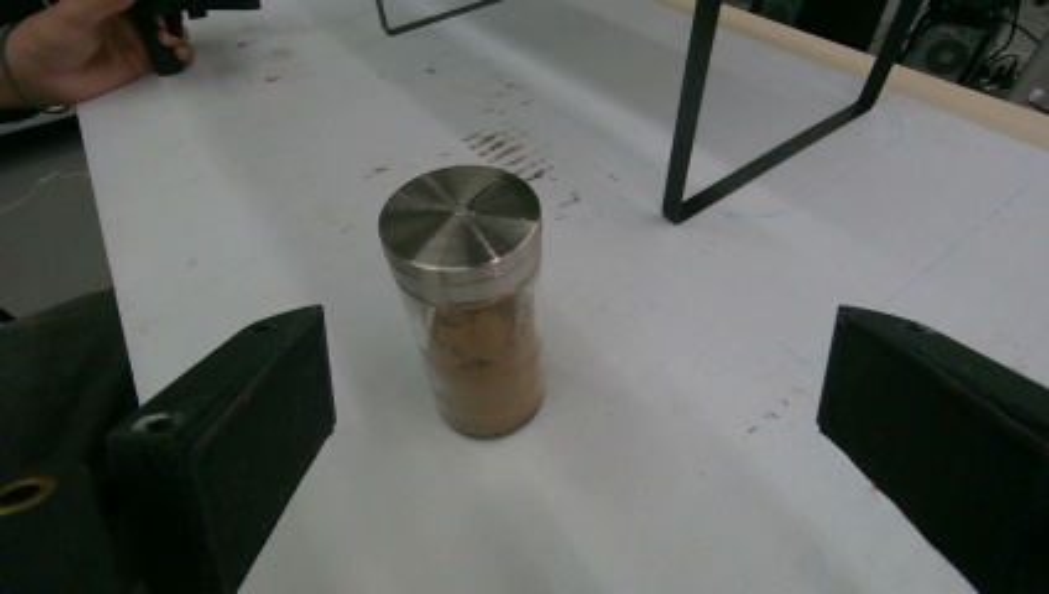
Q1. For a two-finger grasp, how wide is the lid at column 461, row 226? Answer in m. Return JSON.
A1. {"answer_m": 0.047}

